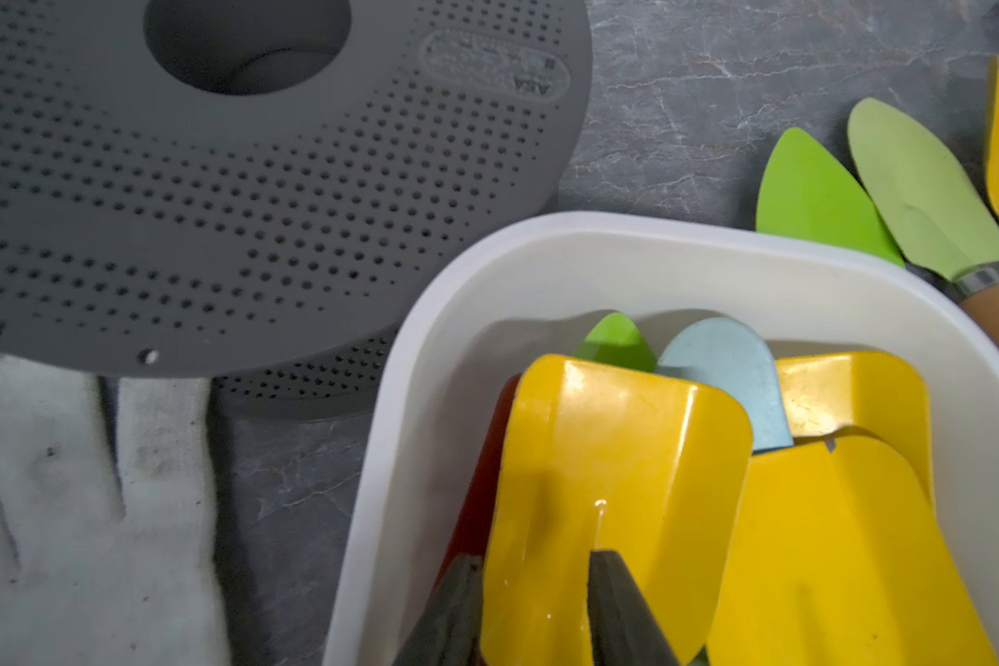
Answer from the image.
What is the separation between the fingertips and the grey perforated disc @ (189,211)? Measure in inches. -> ~4.4 inches.
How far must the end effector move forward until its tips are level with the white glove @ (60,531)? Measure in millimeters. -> ~25 millimeters.
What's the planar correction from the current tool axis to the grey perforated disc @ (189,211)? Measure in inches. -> Left: 3.1 inches / up: 2.8 inches.
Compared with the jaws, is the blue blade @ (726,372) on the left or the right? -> Right.
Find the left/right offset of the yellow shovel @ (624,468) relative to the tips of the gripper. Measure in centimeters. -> Right: 2.5 centimeters.
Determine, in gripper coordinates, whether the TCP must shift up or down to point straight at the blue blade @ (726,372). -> Up.
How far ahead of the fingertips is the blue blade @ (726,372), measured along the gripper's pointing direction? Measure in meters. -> ~0.047 meters.
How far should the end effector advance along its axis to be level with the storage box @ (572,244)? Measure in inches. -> ~1.7 inches.
